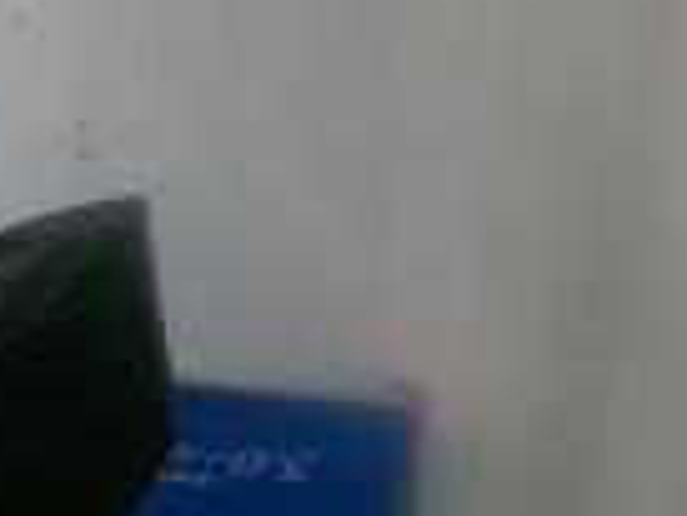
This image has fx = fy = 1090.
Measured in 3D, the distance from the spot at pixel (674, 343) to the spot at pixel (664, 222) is 3.1 centimetres.
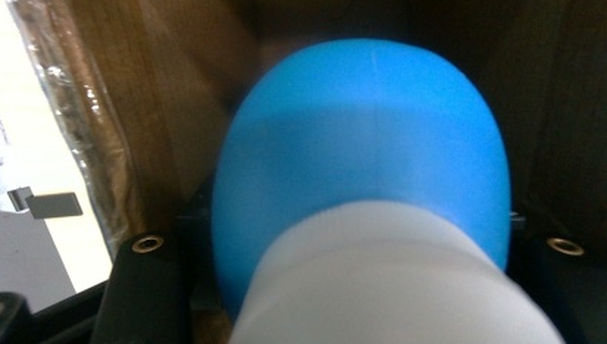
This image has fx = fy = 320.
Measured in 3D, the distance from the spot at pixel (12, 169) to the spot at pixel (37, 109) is 9.7 centimetres.
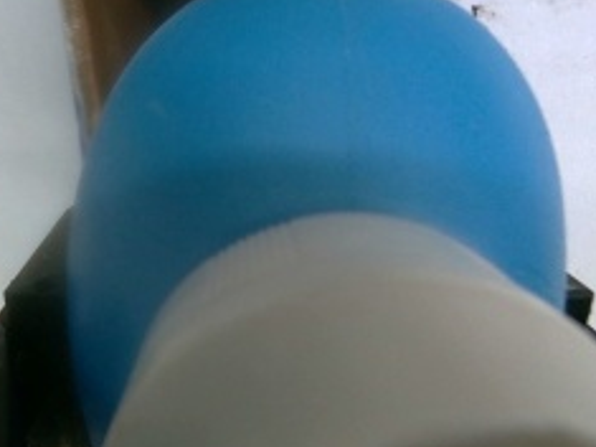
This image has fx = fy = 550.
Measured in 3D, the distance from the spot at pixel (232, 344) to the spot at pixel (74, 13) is 12.4 centimetres.
